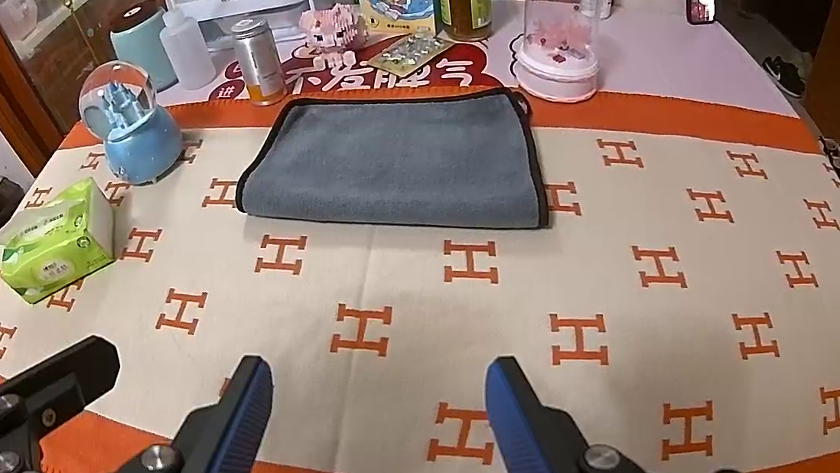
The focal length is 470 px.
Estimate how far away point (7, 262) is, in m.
0.407
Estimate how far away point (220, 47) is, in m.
0.743
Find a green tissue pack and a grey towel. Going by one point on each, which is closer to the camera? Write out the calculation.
Green tissue pack: at (55, 243), depth ≈ 41.2 cm
Grey towel: at (434, 161), depth ≈ 46.7 cm
Comparison: 41.2 < 46.7
Closer to the camera: green tissue pack
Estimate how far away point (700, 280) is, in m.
0.349
